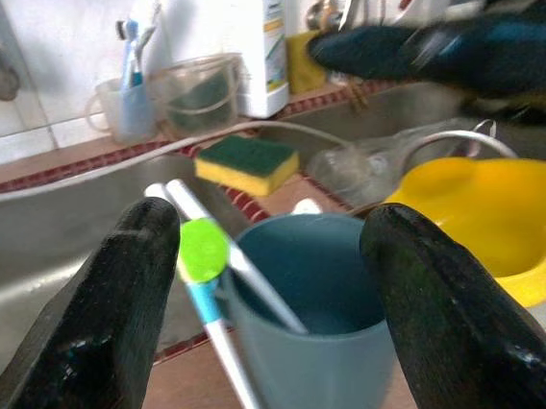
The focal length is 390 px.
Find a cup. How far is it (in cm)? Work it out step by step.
Position in the image: (128, 108)
Endpoints: (120, 80), (120, 142)
Size in pixels = 142 - 80 = 62 px
True size ≈ 8.4 cm
Distance from the camera = focal length · true size / size in pixels = 390 · 8.4 / 62 = 52.8 cm
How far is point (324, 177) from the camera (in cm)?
56.9
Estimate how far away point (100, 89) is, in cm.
51.5
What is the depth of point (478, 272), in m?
0.069
